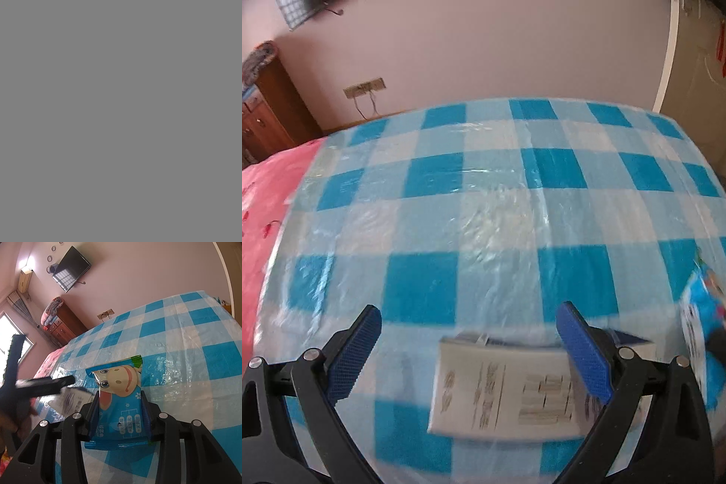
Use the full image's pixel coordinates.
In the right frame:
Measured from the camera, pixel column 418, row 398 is 4.7 in away.
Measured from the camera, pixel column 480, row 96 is 46.2 in away.
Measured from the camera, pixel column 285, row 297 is 6.1 in away.
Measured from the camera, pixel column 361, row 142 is 10.1 in away.
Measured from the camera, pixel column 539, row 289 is 5.9 in away.
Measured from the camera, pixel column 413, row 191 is 7.9 in away.
